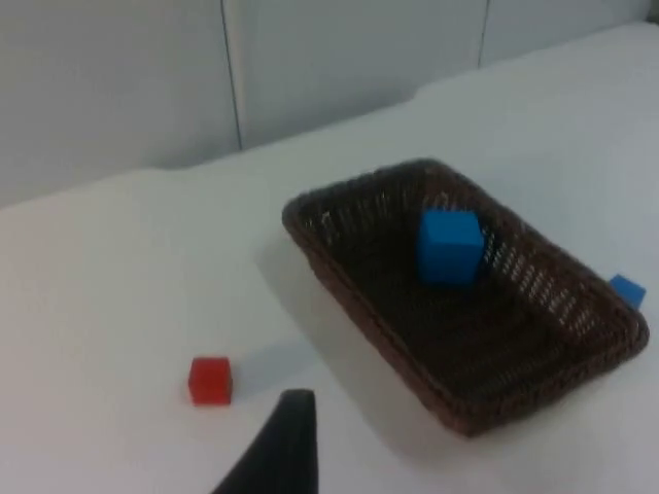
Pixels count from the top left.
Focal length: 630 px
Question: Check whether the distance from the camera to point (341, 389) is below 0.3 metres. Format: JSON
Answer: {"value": false}

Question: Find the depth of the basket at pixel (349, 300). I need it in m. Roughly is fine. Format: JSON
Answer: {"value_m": 0.50}

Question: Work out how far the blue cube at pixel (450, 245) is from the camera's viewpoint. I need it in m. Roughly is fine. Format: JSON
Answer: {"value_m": 0.56}

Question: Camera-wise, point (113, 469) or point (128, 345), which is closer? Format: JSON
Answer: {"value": "point (113, 469)"}

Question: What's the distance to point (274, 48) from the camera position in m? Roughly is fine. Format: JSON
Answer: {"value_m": 0.76}

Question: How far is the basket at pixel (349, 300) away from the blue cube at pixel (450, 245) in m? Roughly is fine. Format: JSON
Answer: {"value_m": 0.11}

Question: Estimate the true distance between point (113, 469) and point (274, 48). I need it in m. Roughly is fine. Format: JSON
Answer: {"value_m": 0.51}

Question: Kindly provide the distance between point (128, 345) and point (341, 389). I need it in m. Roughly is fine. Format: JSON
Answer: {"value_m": 0.19}

